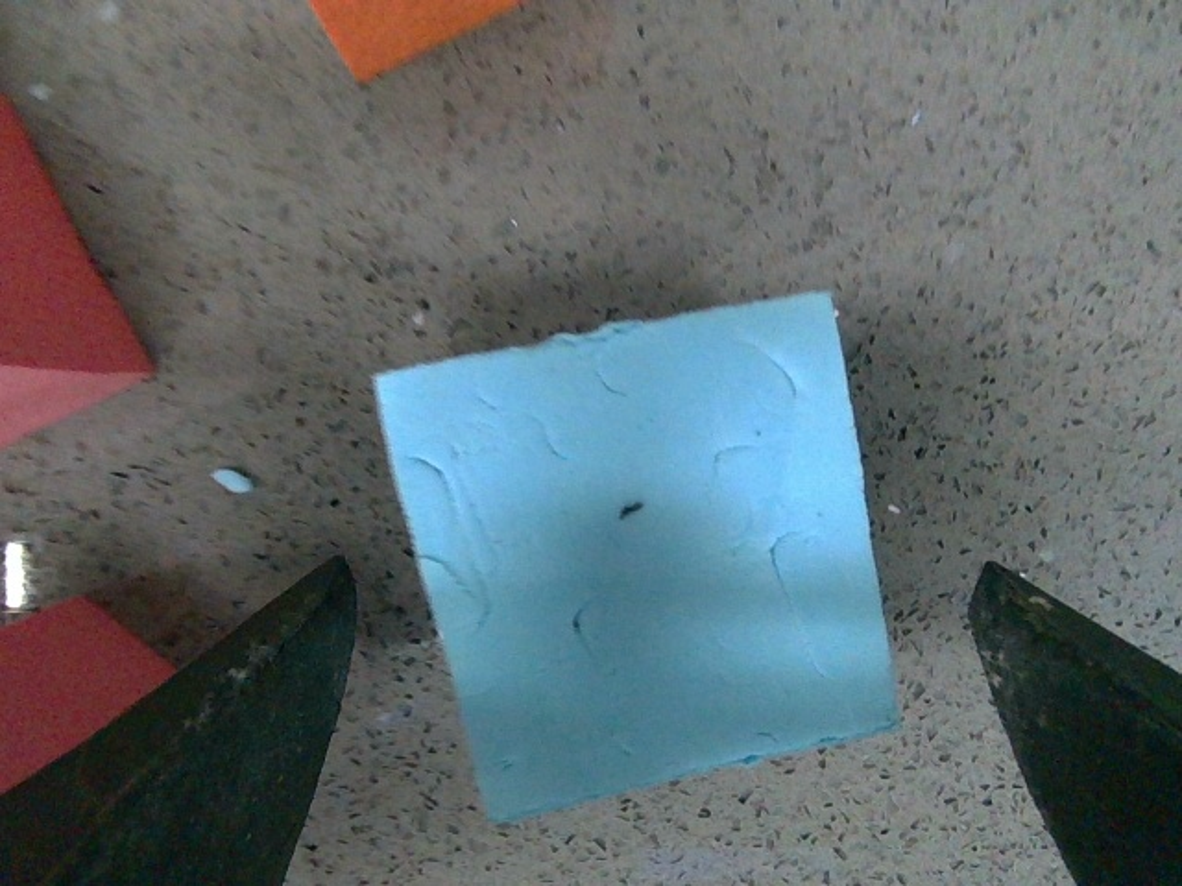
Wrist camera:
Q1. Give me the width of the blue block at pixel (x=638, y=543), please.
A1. about 2.2 in

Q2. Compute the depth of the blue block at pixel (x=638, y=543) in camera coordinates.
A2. about 3.6 in

